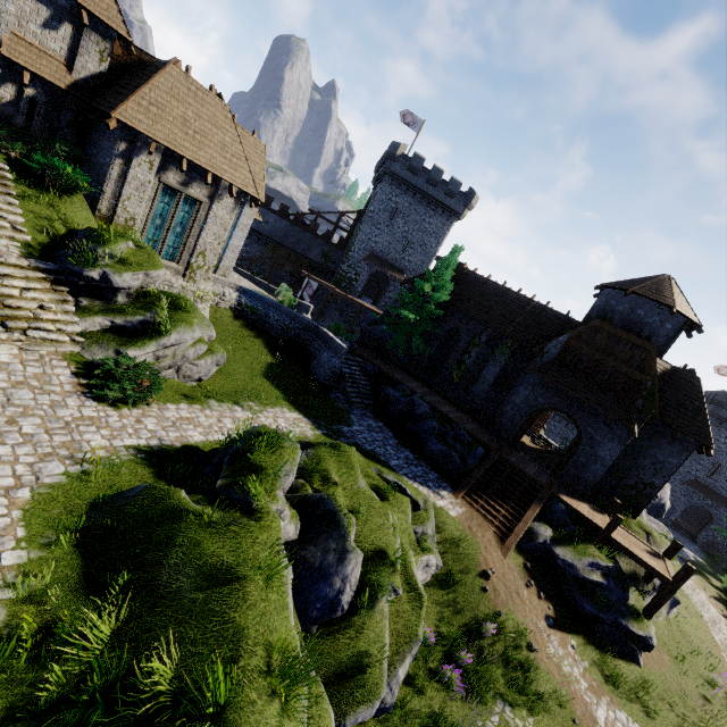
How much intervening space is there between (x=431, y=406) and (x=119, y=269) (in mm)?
17538

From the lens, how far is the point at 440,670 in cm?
1095

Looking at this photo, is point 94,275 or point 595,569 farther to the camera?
point 595,569

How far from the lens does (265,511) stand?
8.21 m

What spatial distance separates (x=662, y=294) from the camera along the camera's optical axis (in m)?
22.0

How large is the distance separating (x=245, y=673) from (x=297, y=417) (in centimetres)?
1186

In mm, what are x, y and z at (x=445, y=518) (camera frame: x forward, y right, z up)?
(15578, 3529, -6645)

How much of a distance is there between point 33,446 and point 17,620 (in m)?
4.04

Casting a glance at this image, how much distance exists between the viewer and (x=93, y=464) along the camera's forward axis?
8125 millimetres

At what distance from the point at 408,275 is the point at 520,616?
37.3 meters

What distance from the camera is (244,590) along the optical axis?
20.0 feet

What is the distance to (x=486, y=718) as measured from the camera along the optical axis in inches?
416

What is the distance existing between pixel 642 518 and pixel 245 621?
27.1 meters

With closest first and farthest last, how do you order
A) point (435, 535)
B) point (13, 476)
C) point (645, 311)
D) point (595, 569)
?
point (13, 476), point (435, 535), point (595, 569), point (645, 311)

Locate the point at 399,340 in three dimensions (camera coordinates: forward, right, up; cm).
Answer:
(2689, 265, 172)

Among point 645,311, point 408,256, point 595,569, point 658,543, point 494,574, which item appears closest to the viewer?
point 494,574

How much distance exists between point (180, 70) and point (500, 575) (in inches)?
1010

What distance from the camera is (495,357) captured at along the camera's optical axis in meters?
26.2

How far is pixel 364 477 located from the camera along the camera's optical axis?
1470cm

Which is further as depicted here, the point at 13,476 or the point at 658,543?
the point at 658,543

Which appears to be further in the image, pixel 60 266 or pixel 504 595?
pixel 504 595

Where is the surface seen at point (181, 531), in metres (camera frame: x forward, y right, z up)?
(6.79, -3.41, -3.13)

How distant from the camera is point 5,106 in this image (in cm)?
1408
